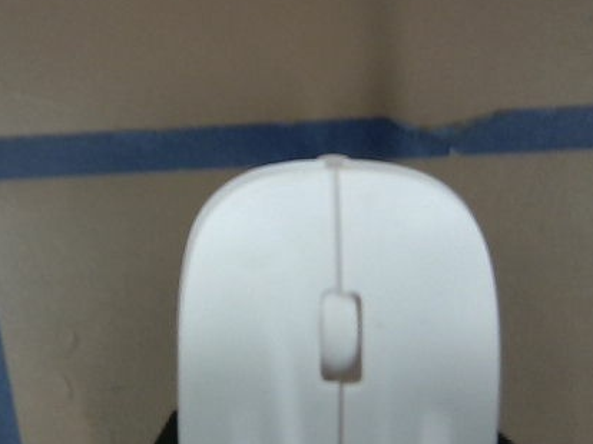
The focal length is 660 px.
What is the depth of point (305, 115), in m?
0.148
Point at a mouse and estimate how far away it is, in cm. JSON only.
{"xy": [338, 324], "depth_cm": 11.2}
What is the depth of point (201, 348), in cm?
11.4
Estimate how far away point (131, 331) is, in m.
0.164
